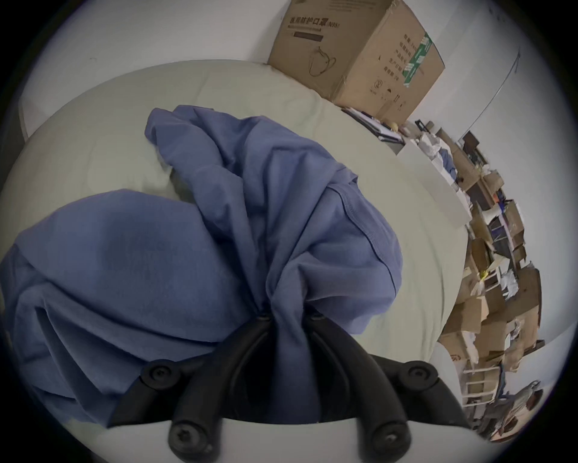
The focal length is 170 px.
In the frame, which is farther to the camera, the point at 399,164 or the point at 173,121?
the point at 399,164

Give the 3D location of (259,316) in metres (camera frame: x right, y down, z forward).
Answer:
(-0.017, 0.048, 0.089)

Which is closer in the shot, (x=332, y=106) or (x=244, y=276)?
(x=244, y=276)

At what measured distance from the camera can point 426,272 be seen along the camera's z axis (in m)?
0.185

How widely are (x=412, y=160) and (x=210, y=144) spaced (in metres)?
0.477

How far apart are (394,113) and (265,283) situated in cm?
87.9

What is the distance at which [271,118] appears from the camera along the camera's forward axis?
22.6 centimetres

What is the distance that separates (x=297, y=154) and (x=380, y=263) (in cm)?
10.3

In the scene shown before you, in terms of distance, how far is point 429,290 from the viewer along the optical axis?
0.171 meters

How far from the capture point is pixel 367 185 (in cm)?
22.3

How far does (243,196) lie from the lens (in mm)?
123

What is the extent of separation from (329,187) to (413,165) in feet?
1.384

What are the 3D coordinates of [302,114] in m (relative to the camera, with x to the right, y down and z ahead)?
(0.025, -0.223, 0.275)

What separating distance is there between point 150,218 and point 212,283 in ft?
0.215

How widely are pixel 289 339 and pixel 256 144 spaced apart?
0.467 ft

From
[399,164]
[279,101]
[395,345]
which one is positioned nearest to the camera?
[395,345]

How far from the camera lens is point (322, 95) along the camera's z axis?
45.4 centimetres

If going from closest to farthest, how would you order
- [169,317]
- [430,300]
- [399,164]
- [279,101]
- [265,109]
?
[169,317] → [430,300] → [265,109] → [279,101] → [399,164]

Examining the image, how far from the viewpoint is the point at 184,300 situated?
8.9 cm

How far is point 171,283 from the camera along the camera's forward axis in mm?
89

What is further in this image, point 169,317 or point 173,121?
point 173,121

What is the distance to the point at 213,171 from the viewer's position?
0.388ft

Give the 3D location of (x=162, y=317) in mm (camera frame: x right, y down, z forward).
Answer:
(-80, 54, 80)
